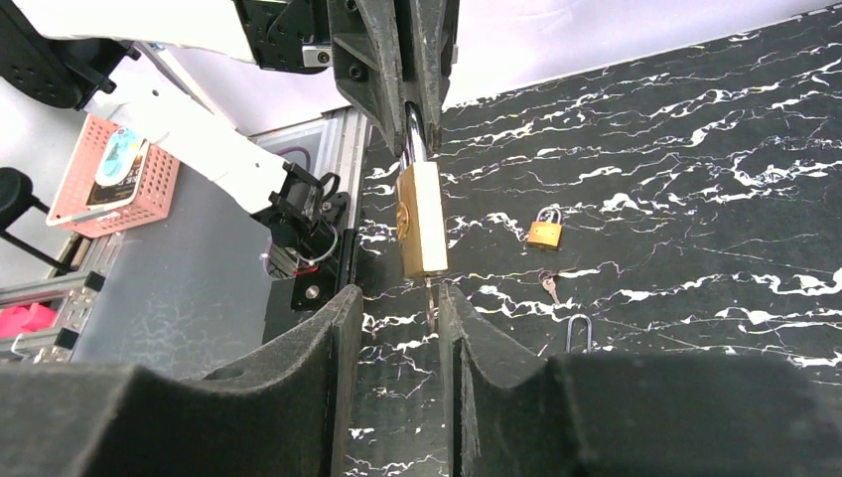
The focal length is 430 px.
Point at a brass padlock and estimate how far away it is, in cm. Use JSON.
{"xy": [422, 238], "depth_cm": 15.5}
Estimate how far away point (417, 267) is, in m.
0.158
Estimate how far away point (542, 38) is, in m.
0.680
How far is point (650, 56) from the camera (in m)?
0.644
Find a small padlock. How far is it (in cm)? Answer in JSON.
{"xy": [545, 231], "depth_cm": 53.0}
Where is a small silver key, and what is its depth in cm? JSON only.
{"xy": [548, 282], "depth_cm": 50.4}
